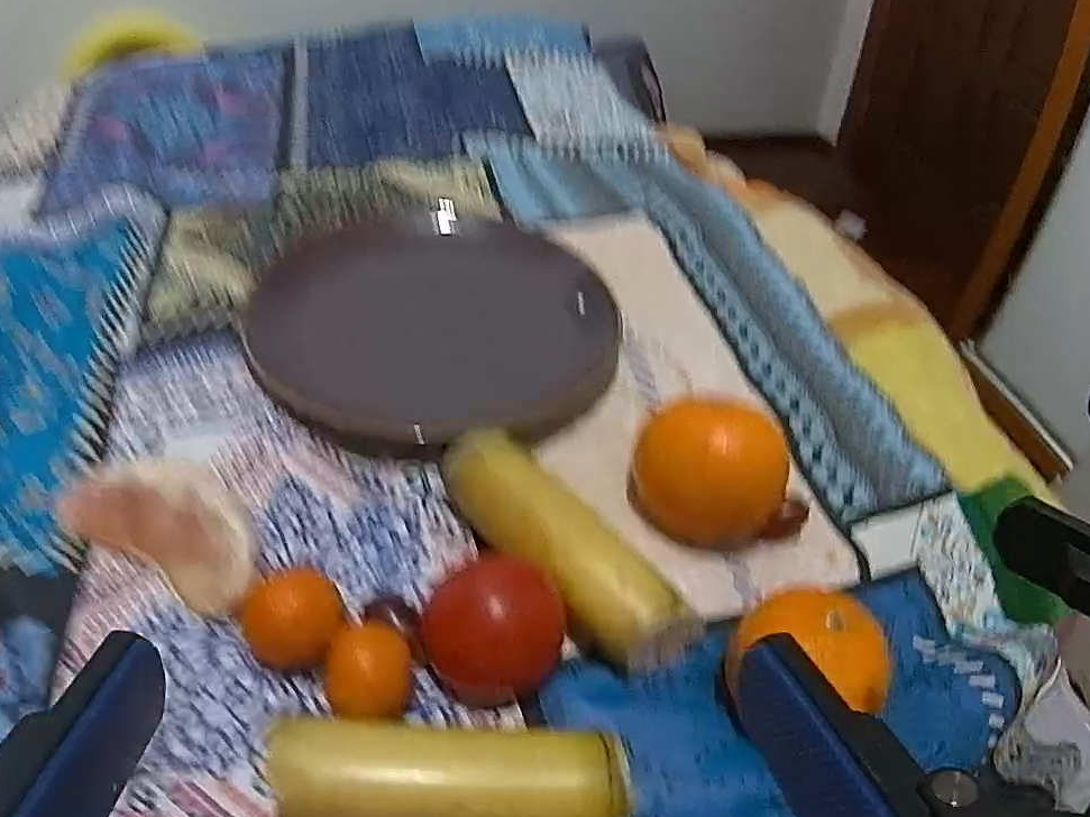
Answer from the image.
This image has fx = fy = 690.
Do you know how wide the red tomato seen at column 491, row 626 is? Something like 4.8 centimeters.
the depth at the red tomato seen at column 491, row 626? The depth is 21.0 centimeters.
